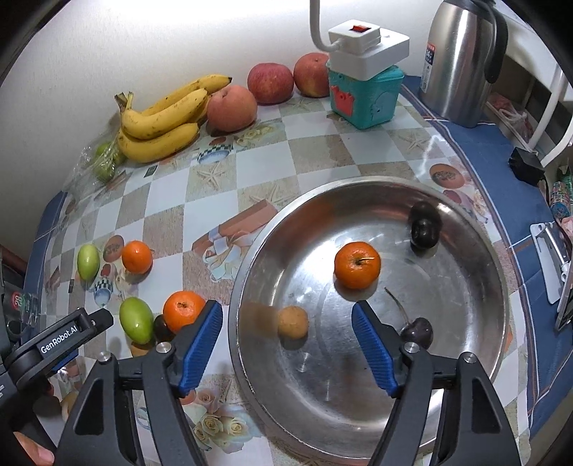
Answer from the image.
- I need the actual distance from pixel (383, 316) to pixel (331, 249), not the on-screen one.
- 0.074 m
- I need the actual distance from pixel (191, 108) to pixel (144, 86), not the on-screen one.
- 0.176 m
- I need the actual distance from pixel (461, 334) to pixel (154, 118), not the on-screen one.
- 0.455 m
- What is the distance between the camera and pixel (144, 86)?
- 0.272 m
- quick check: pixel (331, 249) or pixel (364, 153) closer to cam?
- Pixel (331, 249)
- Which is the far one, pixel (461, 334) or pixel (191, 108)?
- Pixel (191, 108)
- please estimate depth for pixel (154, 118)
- 0.243 m
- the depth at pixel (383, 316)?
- 0.161 m
